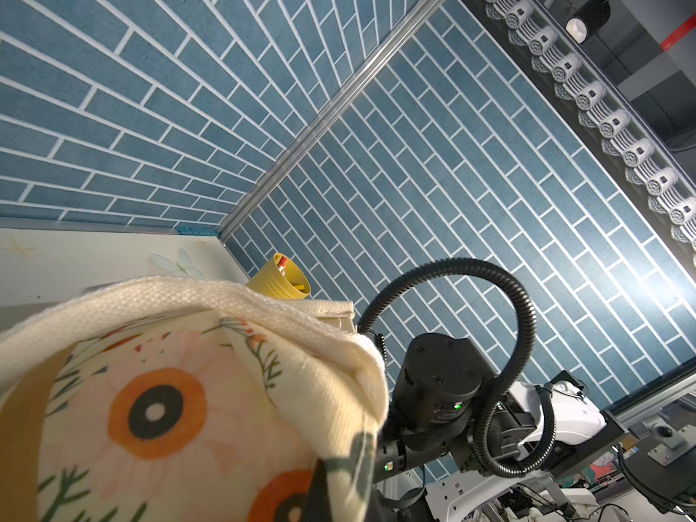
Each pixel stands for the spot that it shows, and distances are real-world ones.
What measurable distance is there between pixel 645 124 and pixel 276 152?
0.833m

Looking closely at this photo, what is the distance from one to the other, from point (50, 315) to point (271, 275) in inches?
20.74

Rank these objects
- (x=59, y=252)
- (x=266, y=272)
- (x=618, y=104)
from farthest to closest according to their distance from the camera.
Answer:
(x=618, y=104), (x=266, y=272), (x=59, y=252)

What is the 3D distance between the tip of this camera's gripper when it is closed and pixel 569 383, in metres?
0.445

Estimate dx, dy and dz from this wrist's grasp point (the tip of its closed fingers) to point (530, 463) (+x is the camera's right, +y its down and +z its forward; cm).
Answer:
(17.0, 11.8, 17.0)

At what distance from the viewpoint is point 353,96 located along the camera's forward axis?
783mm

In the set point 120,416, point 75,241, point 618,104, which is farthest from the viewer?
point 618,104

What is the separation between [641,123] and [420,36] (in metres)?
0.519

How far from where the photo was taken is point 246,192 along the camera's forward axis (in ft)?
2.712

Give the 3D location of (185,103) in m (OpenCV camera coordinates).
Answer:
(-0.261, -0.235, 0.477)

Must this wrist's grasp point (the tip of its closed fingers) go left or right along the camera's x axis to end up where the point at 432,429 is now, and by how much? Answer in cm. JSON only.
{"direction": "right", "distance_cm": 6.5}

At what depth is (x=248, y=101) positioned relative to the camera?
1.881 ft

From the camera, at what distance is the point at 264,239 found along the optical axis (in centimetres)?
85.6

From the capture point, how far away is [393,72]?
0.774 m

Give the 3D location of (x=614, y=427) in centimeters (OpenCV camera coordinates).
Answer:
(35.0, 20.5, 38.0)

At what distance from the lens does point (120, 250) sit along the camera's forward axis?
19.89 inches

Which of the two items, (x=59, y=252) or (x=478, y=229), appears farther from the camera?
(x=478, y=229)

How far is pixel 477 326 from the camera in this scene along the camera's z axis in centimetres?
78.1

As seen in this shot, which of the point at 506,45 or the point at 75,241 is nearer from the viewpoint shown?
the point at 75,241

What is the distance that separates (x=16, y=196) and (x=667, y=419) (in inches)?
54.60

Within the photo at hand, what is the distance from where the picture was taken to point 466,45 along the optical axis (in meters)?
0.744

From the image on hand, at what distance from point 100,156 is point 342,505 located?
22.20 inches

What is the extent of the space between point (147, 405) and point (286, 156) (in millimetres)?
799

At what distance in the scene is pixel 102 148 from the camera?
0.430 m

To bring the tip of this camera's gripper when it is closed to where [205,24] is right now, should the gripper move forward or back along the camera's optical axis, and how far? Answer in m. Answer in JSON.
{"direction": "forward", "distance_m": 0.316}

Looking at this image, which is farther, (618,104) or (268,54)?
(618,104)

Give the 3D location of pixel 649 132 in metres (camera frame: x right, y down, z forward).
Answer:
(0.644, -0.255, 0.662)
